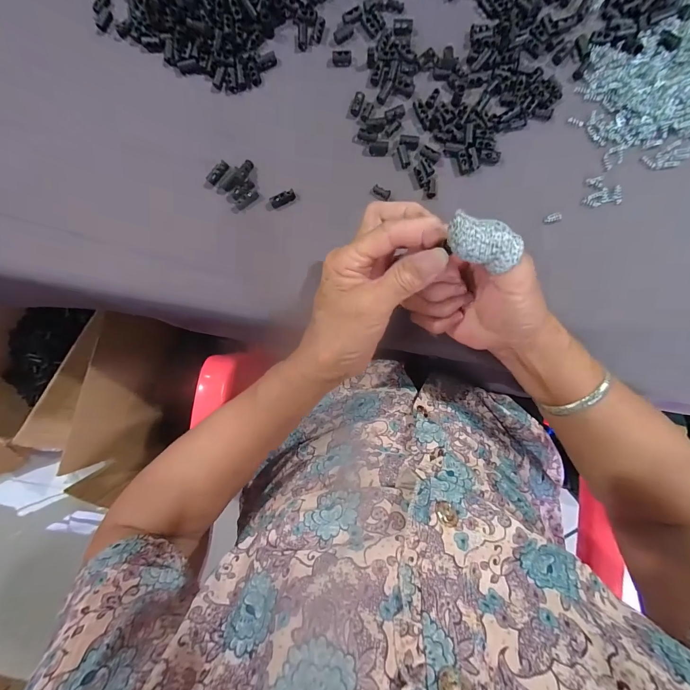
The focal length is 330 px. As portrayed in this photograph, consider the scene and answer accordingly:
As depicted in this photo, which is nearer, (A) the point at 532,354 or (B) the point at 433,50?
(A) the point at 532,354

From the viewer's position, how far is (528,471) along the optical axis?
321mm

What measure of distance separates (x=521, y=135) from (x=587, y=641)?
1.226ft

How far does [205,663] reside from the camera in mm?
161

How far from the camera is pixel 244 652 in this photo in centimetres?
16.1

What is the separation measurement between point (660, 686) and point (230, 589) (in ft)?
0.711

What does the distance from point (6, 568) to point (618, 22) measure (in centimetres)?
188.8

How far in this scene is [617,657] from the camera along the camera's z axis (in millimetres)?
156

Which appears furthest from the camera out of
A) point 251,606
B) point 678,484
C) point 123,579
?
point 678,484

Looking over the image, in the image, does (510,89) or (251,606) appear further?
(510,89)

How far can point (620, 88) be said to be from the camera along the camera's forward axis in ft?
0.959

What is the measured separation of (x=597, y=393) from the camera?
0.241m

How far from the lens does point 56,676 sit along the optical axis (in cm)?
16.8

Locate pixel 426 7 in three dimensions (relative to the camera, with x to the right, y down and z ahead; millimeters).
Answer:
(77, -320, 311)

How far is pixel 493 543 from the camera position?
194mm

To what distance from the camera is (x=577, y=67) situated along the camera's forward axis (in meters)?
0.300

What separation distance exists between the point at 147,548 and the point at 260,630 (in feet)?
0.405

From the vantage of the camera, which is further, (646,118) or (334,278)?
(646,118)

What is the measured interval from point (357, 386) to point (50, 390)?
25.21 inches

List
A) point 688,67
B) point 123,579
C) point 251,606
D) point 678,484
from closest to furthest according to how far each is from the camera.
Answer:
point 251,606, point 123,579, point 678,484, point 688,67

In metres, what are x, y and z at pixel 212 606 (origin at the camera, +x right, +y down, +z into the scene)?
(-0.075, 0.147, 0.185)

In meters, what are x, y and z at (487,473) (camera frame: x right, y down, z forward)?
(0.116, 0.105, 0.267)

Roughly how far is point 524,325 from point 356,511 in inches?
6.46
